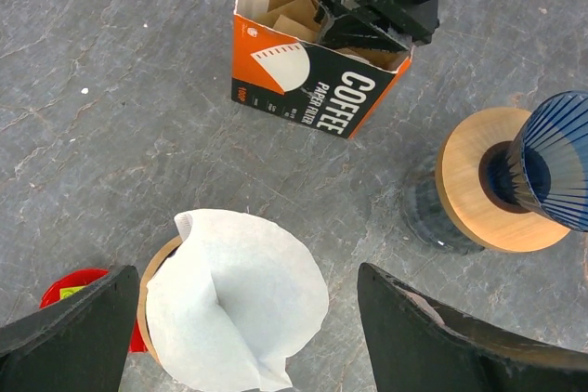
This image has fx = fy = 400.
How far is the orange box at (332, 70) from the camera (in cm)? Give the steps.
Physical size ~ 13.2 cm
Opposite edges: (234, 37), (388, 89)
Apparent size = sqrt((388 - 234)**2 + (89 - 37)**2) = 163 px
Depth = focal length * physical size / apparent size = 400 * 13.2 / 163 = 32.4 cm
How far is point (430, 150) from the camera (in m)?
0.43
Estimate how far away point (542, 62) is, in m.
0.46
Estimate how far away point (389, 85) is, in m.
0.32
